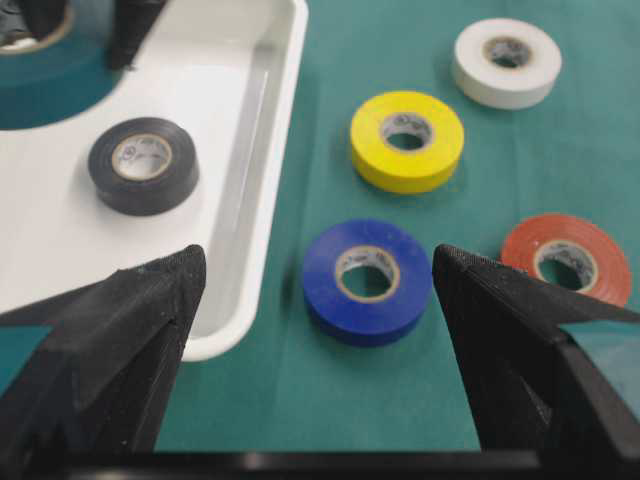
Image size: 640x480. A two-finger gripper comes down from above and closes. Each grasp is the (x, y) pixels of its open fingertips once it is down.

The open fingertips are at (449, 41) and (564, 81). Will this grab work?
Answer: Yes

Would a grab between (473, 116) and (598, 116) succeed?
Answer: No

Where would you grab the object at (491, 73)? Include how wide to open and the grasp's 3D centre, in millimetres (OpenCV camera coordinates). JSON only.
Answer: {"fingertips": [[443, 51], [562, 86]], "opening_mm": 90, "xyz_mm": [142, -124, 470]}

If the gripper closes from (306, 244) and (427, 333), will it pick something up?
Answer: Yes

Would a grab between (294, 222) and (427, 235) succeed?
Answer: No

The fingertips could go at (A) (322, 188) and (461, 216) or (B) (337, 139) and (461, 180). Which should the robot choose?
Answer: B

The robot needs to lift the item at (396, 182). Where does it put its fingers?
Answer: [[338, 133], [470, 159]]

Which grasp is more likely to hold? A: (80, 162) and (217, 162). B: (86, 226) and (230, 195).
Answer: A

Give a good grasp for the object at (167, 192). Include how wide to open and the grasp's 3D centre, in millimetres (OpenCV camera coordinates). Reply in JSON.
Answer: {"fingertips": [[78, 193], [214, 154]], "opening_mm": 89, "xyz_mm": [-105, -40, 412]}

